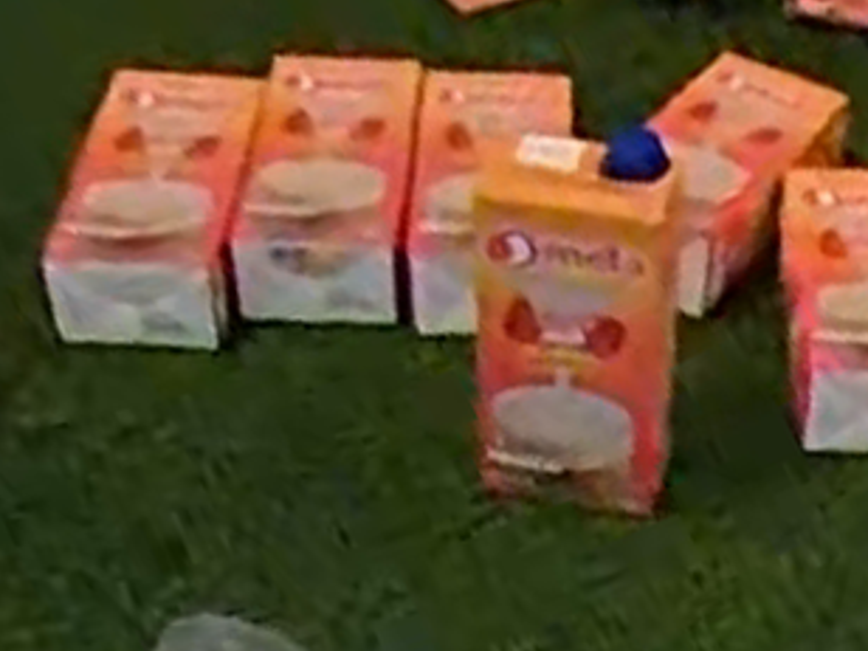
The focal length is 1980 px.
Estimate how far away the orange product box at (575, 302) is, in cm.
101.9
